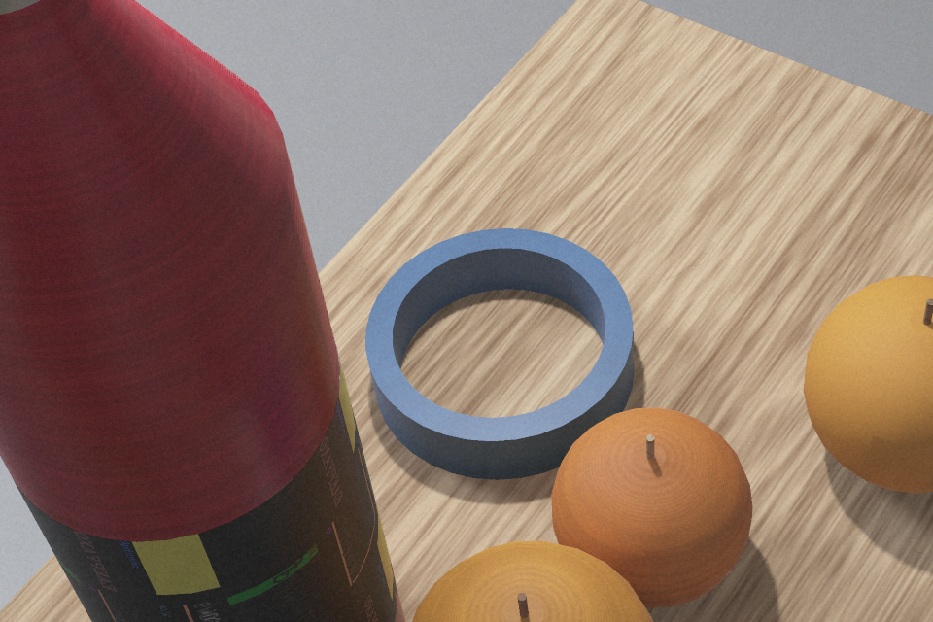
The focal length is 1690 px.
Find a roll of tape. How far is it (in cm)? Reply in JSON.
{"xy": [481, 273], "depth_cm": 63.5}
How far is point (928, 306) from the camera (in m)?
0.526
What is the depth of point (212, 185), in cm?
34.7
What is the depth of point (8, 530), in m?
1.505
